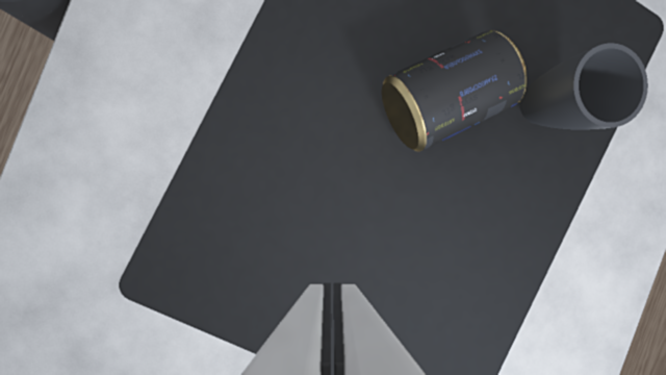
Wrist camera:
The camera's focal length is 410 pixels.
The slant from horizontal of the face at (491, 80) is 9 deg.
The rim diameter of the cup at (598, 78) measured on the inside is 61 millimetres.
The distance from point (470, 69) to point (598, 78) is 137 millimetres.
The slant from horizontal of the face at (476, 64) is 20 deg.
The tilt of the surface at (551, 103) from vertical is 5 deg.
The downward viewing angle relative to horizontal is 81 deg.
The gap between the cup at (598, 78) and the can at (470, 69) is 19 millimetres.
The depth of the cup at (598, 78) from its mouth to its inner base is 87 millimetres.
